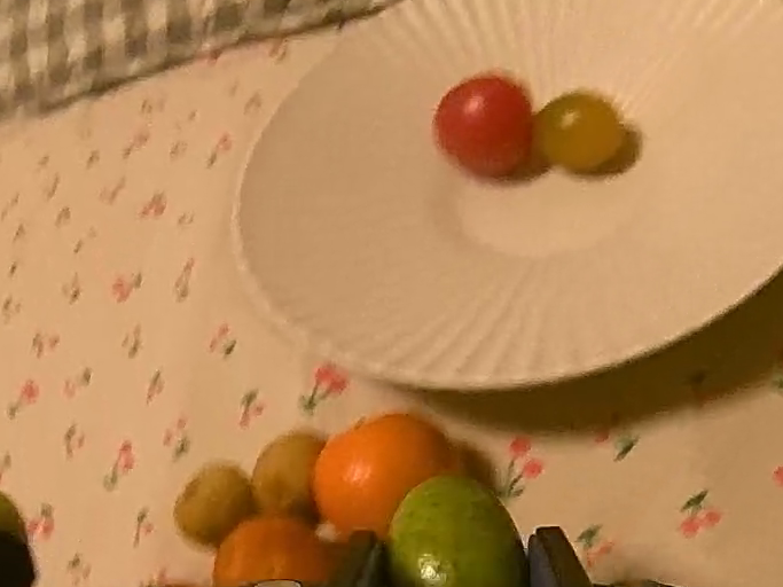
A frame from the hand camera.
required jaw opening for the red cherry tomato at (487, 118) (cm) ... 3.6
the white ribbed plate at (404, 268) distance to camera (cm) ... 28.9
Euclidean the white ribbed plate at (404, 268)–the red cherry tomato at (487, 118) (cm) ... 6.3
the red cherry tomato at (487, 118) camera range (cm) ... 29.9
